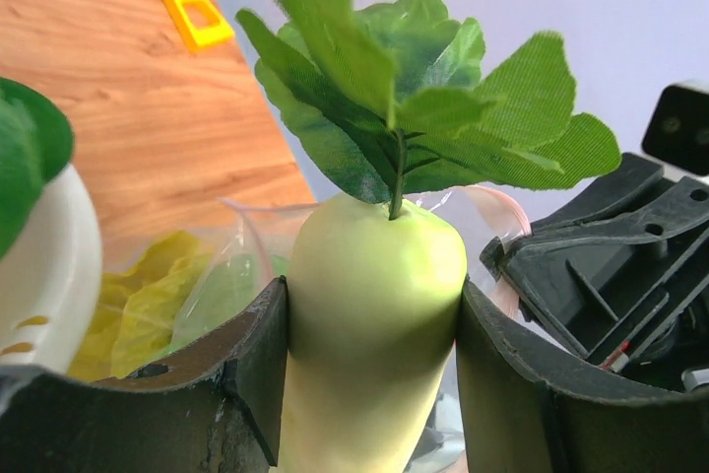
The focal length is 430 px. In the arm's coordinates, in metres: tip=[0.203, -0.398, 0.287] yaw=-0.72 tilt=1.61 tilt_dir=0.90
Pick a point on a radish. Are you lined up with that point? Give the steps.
Radish: at (374, 286)
Spot straight below the gripper: (12, 434)
Offset right in the picture ≈ -0.022 m, ignoring height (the point only appears right of the landing spot because of the viewpoint)
Offset up in the picture ≈ -0.018 m, ignoring height (the point only appears above the landing spot because of the viewpoint)
Picture right, in the arm's axes = (cos(yaw), sin(yaw)) = (cos(-0.72), sin(-0.72)) = (0.752, -0.659)
Picture up, in the arm's axes = (-sin(yaw), cos(yaw)) = (0.659, 0.752)
Move = offset right × picture right + offset up × picture up = -0.022 × (0.752, -0.659) + (-0.018) × (0.659, 0.752) = (-0.028, 0.001) m
Goal = tip + move = (0.203, -0.398) + (-0.028, 0.001) = (0.175, -0.397) m
Length of the move = √((-0.028)² + 0.001²) = 0.028 m
Lined up (within 0.02 m)? 0.028 ≥ 0.02, so no
